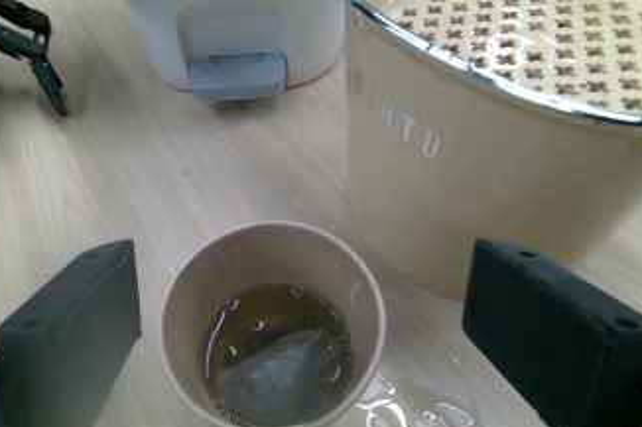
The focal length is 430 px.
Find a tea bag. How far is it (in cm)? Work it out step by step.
Position in the image: (280, 388)
Edge pixels: (229, 412), (348, 352)
Apparent span = √((348 − 229)² + (412 − 352)²) = 133 px
Physical span ≈ 5.0 cm
Depth = focal length × physical span ÷ apparent span = 430 × 5.0 ÷ 133 = 16.2 cm
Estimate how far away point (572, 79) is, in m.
0.158
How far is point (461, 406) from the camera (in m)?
0.193
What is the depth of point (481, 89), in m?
0.124
